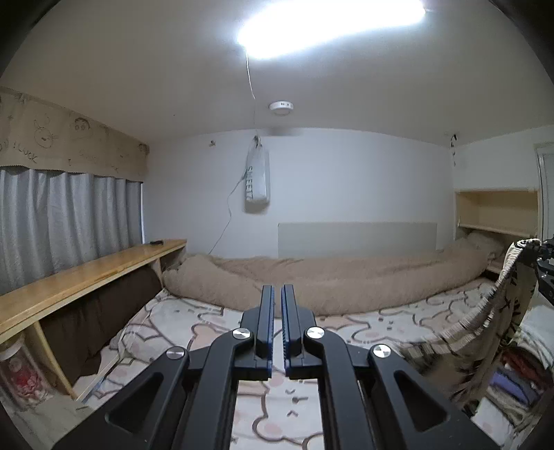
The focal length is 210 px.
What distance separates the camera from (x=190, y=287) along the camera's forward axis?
897 millimetres

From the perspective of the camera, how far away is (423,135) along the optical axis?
3.498 ft

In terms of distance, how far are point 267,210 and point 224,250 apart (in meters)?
0.347

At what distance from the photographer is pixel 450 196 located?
3.993 ft

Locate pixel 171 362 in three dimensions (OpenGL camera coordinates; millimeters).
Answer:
(-38, -46, -61)

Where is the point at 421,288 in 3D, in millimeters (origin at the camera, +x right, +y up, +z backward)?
(800, -285, -942)

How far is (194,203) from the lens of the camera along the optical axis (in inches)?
47.41

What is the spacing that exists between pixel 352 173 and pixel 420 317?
0.901 m

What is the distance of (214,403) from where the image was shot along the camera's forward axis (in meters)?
0.046

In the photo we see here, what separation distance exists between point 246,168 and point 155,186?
602 mm

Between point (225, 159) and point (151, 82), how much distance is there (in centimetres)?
68.2

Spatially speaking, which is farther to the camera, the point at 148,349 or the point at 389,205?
the point at 389,205

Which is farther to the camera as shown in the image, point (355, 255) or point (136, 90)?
point (355, 255)

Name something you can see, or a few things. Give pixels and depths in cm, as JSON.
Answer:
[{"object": "rumpled tan duvet", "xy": [329, 280], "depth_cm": 102.8}, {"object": "bed", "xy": [381, 318], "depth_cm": 85.7}]

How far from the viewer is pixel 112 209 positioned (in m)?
0.878

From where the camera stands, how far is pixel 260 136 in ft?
3.819

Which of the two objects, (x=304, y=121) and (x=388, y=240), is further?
(x=388, y=240)

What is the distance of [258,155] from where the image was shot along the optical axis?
44.43 inches
